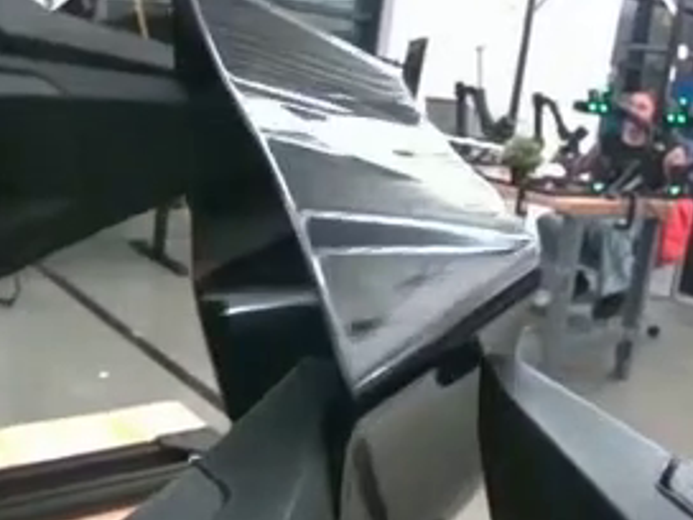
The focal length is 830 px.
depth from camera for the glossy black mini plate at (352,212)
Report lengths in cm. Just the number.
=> 10.4
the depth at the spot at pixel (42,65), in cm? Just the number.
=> 14.8
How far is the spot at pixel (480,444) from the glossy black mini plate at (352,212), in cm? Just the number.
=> 3.3
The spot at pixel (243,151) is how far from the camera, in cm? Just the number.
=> 14.6
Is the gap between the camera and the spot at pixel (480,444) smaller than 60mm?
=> no
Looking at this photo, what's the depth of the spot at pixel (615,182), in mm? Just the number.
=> 3732
